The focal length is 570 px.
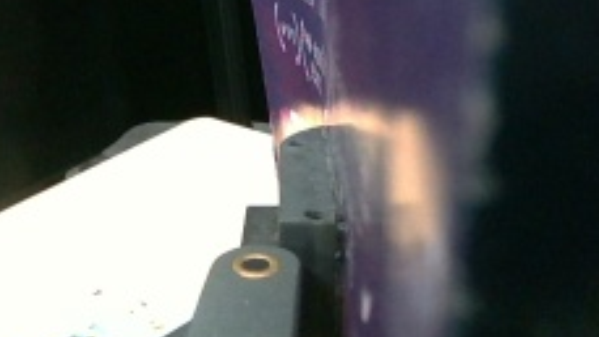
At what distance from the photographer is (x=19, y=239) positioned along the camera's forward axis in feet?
1.89

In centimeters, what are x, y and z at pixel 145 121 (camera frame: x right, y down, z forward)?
(-52.2, -16.1, 191.7)

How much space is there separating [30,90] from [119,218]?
1.15 m

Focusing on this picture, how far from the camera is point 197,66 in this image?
73.67 inches

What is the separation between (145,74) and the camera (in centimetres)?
183.5

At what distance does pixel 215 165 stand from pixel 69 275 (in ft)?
0.71

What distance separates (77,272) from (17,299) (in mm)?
52

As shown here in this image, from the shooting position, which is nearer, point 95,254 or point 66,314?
point 66,314

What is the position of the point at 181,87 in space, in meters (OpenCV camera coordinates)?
(-0.402, -0.279, 1.931)

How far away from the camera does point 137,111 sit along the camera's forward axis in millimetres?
1876

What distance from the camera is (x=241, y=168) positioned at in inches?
26.09

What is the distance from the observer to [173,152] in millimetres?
713

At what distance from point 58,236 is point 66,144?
4.067ft

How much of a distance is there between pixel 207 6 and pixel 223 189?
121.6cm

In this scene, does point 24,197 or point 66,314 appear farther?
point 24,197

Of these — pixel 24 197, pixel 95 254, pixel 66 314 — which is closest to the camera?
pixel 66 314

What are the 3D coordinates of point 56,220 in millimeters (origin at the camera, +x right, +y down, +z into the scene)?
(-255, 54, 599)

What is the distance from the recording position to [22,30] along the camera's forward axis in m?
1.48

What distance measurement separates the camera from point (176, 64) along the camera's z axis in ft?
6.19

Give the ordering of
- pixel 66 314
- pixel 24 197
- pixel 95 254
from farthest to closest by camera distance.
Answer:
pixel 24 197 → pixel 95 254 → pixel 66 314

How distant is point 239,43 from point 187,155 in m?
1.12

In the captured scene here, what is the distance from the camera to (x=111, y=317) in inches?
18.25
